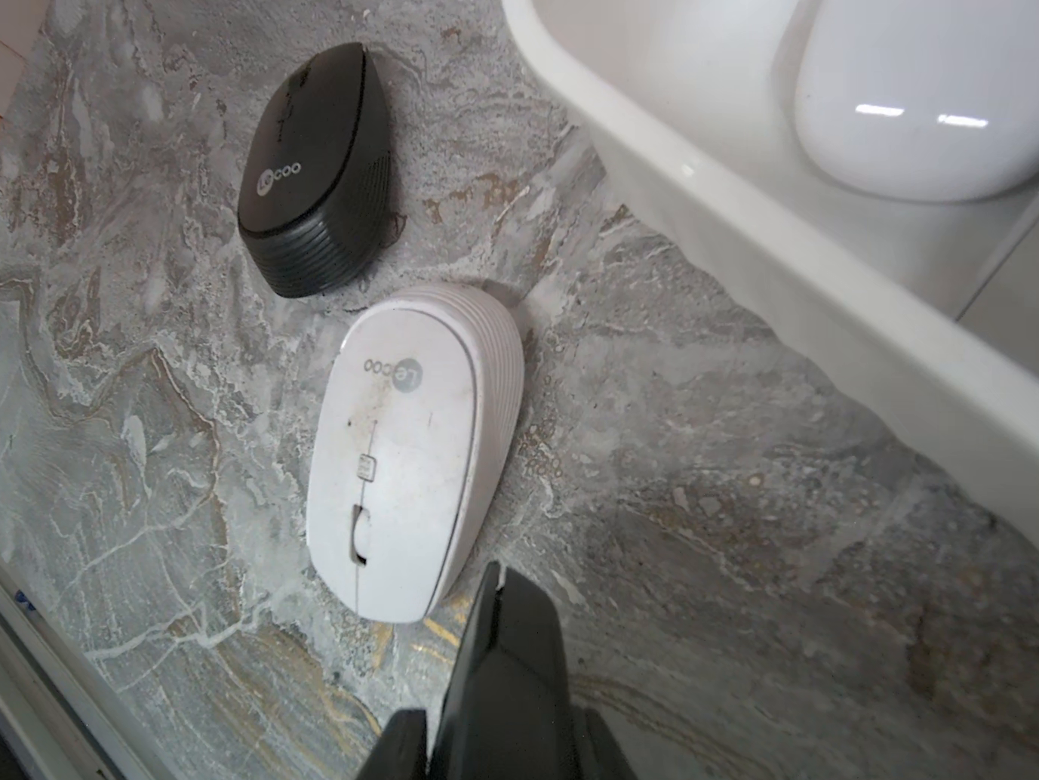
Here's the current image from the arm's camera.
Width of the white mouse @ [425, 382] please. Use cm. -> Around 5.7 centimeters
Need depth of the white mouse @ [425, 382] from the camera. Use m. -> Around 0.138 meters
